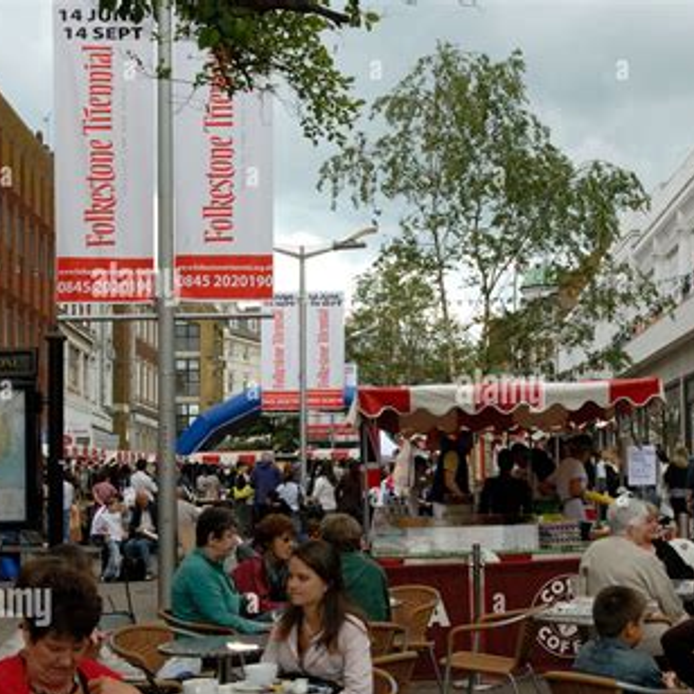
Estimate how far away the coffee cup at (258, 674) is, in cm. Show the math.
Endpoints: (243, 674), (278, 674)
Real size ≈ 14.4 cm
Size in the image = 278 − 243 = 35 px
Focal length ≈ 1260 px
Distance from the camera = focal length × real size / size in the image = 1260 × 14.4 / 35 = 518.4 cm
